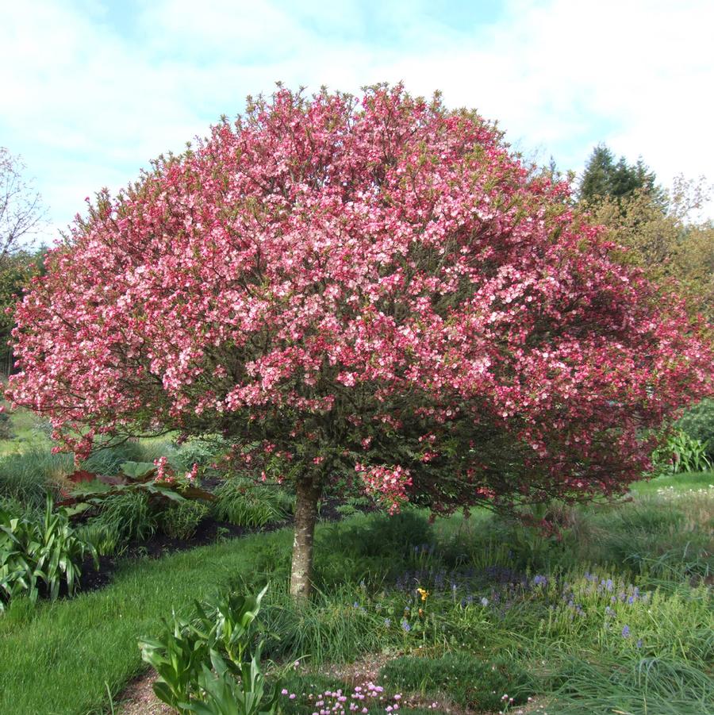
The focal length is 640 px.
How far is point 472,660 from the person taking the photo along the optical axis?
4.54 metres

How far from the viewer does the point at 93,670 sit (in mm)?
4504

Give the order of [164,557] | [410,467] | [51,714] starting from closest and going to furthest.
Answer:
1. [51,714]
2. [410,467]
3. [164,557]

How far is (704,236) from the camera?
24969 mm

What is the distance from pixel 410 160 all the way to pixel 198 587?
4.30 metres

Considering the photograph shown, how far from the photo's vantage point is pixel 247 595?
13.5ft

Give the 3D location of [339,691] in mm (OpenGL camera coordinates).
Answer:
(-106, -2067, -3979)

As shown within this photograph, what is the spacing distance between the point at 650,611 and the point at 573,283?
110 inches

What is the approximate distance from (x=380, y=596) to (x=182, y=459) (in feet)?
23.3

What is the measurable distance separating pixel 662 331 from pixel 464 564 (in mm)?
3388

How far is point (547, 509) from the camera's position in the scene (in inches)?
318

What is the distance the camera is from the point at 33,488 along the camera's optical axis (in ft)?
29.6

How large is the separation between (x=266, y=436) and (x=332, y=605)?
151 cm

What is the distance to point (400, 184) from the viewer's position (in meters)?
4.83

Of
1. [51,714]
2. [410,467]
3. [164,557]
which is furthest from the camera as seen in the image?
[164,557]

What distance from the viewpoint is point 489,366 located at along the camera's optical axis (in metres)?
4.23

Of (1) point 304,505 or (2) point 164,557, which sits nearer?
(1) point 304,505

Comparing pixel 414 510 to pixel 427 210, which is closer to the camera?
pixel 427 210

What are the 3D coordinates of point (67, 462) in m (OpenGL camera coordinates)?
(-4.45, -1.61, -9.90)

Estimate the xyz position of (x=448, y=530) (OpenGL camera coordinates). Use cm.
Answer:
(119, -225, -834)

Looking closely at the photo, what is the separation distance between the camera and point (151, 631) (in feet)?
16.6

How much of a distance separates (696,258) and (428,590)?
75.0 ft
